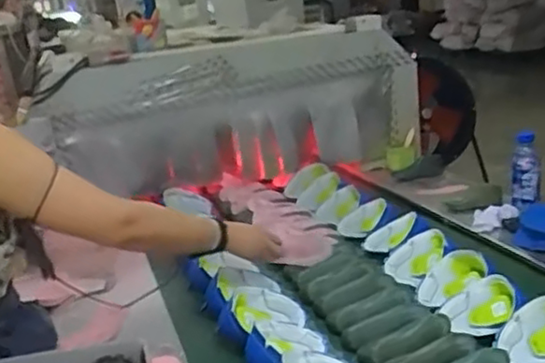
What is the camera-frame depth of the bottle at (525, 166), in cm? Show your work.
Opposite edges: (523, 130), (521, 211)
Real size across the view ~ 20.7 cm
Size in the image = sqrt((523 - 521)**2 + (211 - 130)**2) = 81 px
Focal length ~ 670 px
Depth = focal length * real size / size in the image = 670 * 20.7 / 81 = 171.2 cm
